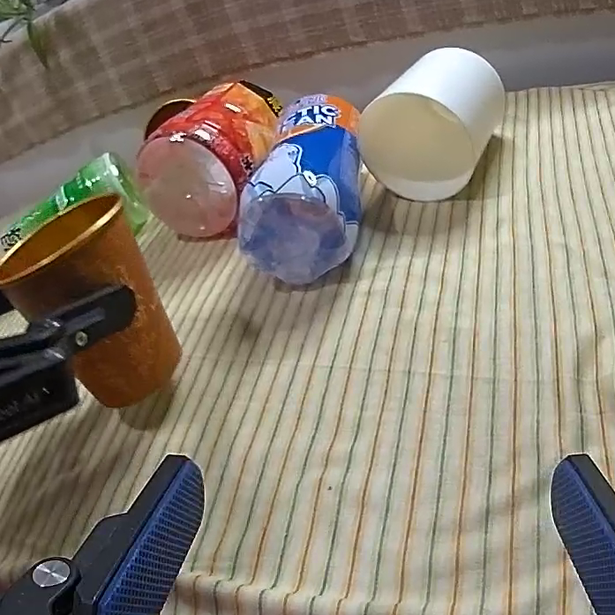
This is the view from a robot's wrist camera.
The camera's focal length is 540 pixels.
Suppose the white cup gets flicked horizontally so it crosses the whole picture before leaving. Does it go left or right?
left

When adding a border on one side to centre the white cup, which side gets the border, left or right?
right

